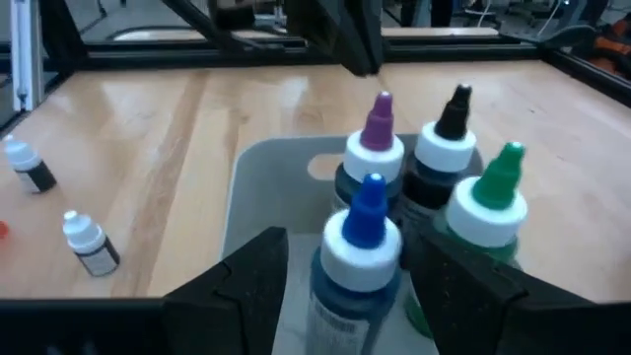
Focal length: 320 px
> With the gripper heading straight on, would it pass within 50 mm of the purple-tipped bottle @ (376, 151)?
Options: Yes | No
Yes
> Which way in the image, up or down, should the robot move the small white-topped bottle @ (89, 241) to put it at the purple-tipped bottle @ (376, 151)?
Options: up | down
up
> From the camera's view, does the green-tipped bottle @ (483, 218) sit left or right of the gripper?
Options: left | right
right
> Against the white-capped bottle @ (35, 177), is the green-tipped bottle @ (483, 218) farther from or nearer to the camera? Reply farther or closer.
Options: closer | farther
closer
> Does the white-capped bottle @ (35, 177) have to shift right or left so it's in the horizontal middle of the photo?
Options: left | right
right
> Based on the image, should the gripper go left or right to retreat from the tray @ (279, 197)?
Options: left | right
right
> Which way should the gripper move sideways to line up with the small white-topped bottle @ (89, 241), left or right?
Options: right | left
left
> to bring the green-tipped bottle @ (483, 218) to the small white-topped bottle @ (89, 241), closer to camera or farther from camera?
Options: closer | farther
farther
